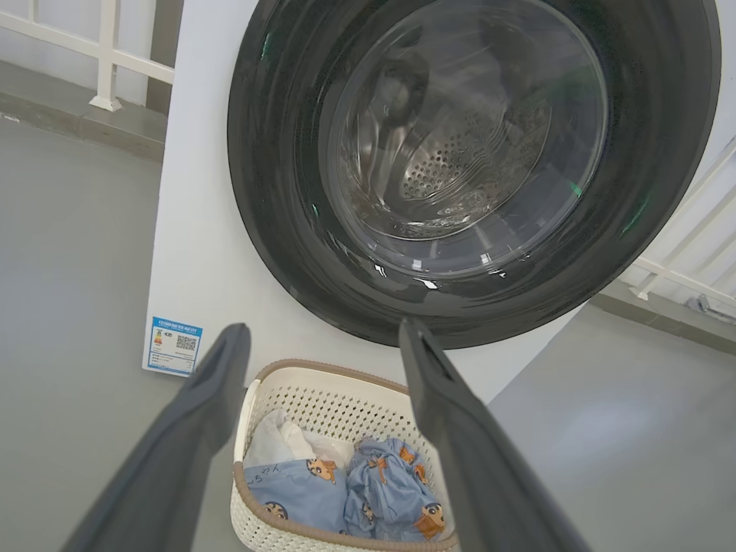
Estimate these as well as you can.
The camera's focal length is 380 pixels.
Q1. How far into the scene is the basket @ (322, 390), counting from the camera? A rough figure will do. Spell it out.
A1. five hundred fifty-four millimetres

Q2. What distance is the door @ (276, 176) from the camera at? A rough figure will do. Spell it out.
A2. three hundred sixty-four millimetres

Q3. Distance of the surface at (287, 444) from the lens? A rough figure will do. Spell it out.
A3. five hundred millimetres

